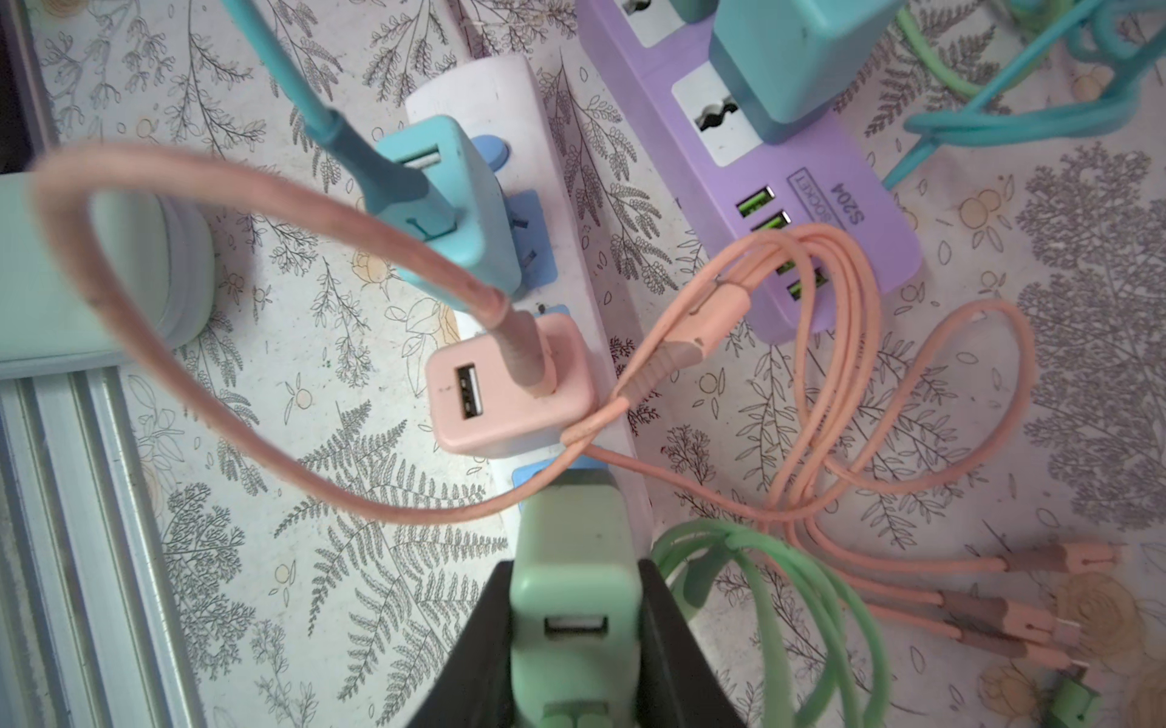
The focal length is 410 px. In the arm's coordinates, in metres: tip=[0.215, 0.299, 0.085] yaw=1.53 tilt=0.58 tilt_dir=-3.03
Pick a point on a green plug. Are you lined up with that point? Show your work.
Green plug: pixel (571, 568)
Going straight down, the gripper lands at: (571, 587)
Error right in the picture ≈ 0.002 m
Error up in the picture ≈ 0.011 m
Picture right, in the arm's axes = (cos(yaw), sin(yaw)) = (cos(1.53), sin(1.53)) = (0.041, 0.999)
Picture up, in the arm's axes = (-sin(yaw), cos(yaw)) = (-0.999, 0.041)
Move = error right * picture right + error up * picture up = 0.002 * (0.041, 0.999) + 0.011 * (-0.999, 0.041) = (-0.011, 0.002) m
New position = tip + move = (0.215, 0.299) + (-0.011, 0.002) = (0.204, 0.301) m
Length of the move = sqrt((-0.011)^2 + 0.002^2) = 0.011 m
Lined up (within 0.02 m)? 0.011 < 0.02, so yes
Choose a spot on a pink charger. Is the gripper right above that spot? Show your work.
Pink charger: pixel (504, 404)
Going straight down, the gripper lands at: (571, 587)
Error right in the picture ≈ -0.016 m
Error up in the picture ≈ 0.040 m
Picture right, in the arm's axes = (cos(yaw), sin(yaw)) = (cos(1.53), sin(1.53)) = (0.041, 0.999)
Picture up, in the arm's axes = (-sin(yaw), cos(yaw)) = (-0.999, 0.041)
Move = error right * picture right + error up * picture up = -0.016 * (0.041, 0.999) + 0.040 * (-0.999, 0.041) = (-0.041, -0.014) m
New position = tip + move = (0.215, 0.299) + (-0.041, -0.014) = (0.174, 0.285) m
Length of the move = sqrt((-0.041)^2 + (-0.014)^2) = 0.043 m
Lined up (within 0.02 m)? 0.043 >= 0.02, so no
